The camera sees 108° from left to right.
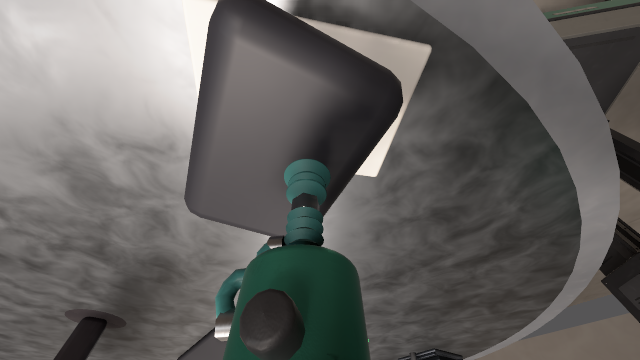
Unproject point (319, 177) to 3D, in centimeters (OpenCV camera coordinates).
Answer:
(0.0, -0.1, 11.5)

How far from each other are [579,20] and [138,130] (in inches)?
50.78

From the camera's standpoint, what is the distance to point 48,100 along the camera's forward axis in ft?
0.669

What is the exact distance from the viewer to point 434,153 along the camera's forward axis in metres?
0.244

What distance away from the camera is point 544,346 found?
3.512m

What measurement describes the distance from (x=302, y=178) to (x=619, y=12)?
52.28 inches

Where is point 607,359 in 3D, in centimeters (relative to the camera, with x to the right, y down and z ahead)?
(372.0, 232.3, 301.5)

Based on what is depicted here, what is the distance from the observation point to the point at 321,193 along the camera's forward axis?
112mm

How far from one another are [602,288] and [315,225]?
4139 mm

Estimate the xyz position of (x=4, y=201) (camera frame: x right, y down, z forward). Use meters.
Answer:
(-0.385, 0.026, 0.284)

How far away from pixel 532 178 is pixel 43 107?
19.62 inches

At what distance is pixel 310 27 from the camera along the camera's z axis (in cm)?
9.2

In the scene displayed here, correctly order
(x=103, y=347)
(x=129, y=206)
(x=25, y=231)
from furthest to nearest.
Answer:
(x=103, y=347) → (x=25, y=231) → (x=129, y=206)

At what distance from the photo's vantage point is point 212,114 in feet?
0.336

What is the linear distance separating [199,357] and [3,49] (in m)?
0.812

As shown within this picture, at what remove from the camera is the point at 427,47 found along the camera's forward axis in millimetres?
173

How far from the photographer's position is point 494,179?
268mm

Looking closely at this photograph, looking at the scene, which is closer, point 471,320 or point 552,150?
point 552,150

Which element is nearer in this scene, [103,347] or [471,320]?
[471,320]

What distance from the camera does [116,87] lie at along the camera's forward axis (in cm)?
19.7

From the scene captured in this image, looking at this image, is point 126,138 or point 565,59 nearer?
point 565,59

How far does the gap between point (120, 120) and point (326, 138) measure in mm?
220

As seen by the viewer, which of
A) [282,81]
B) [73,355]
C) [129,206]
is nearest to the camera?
[282,81]
